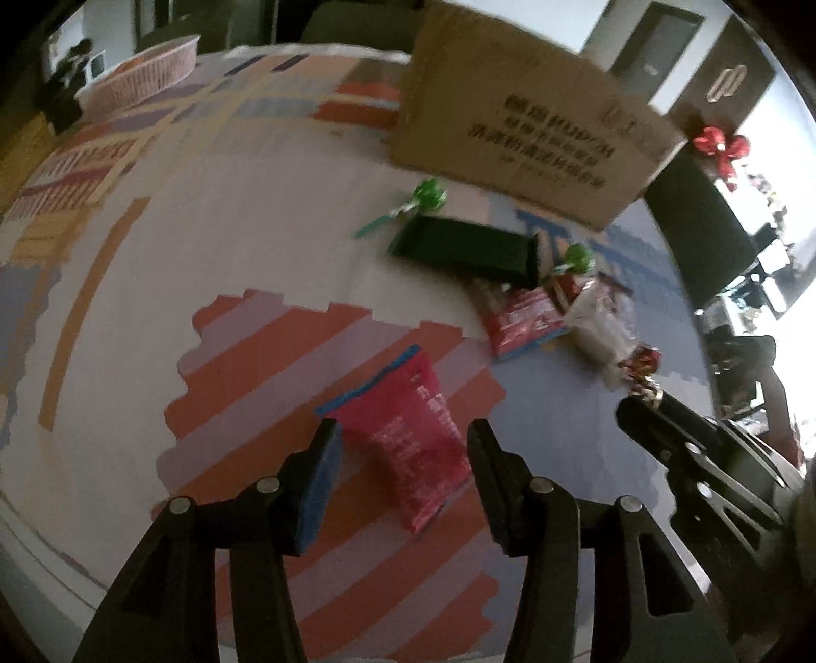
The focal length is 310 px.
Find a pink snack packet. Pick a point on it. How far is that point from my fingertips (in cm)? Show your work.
Where the fingertips would meet: pixel (403, 428), depth ≈ 13.1 cm
Pink snack packet: pixel (413, 434), depth ≈ 13.1 cm
Ahead = object depth - fingertip depth = 13.1 - 13.1 = 0.0 cm
Right of the fingertips ≈ 0.4 cm
Down from the fingertips ≈ 0.3 cm
Straight-line distance = √(ahead² + right² + down²) = √(0.0² + 0.4² + 0.3²) = 0.5 cm
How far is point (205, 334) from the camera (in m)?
0.15
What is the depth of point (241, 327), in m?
0.15
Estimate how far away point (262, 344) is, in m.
0.15
